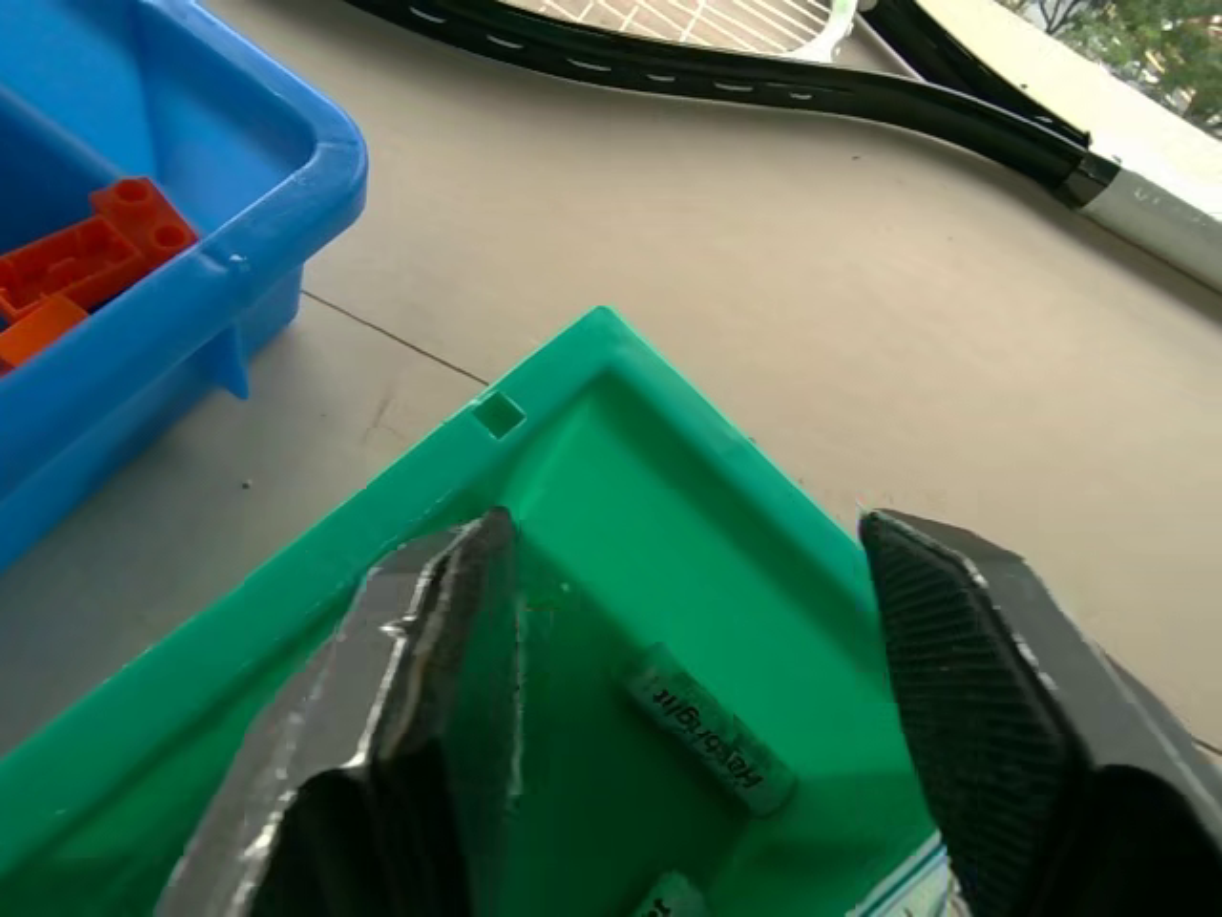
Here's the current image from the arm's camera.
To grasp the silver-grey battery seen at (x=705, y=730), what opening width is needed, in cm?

1.3 centimeters.

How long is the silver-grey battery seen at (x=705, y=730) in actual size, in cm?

4.4 centimeters.

